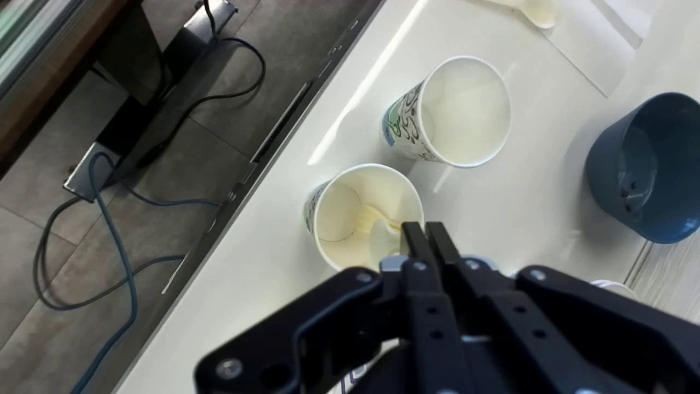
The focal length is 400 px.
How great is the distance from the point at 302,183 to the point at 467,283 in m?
0.291

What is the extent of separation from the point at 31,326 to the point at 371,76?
3.746 ft

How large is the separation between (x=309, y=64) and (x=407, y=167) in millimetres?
885

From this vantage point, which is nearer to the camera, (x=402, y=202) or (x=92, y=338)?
(x=402, y=202)

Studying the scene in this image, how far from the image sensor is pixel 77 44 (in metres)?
0.427

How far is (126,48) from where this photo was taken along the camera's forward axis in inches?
23.50

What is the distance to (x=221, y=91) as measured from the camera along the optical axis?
1.138 m

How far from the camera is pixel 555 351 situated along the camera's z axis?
82mm

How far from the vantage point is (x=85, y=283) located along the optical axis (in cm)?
106.0

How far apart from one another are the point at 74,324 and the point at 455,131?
3.759 feet

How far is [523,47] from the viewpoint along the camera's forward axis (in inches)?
18.38

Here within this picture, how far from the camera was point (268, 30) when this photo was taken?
117.5 centimetres

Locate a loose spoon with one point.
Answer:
(538, 11)

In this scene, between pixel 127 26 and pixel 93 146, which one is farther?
pixel 93 146

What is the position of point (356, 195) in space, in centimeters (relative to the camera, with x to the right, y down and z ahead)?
(0.3, -0.5, 38.2)

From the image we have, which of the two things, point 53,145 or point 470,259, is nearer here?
point 470,259

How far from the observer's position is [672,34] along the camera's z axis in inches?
21.37

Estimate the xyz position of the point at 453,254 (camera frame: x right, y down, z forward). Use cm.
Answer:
(3.5, 1.9, 14.0)
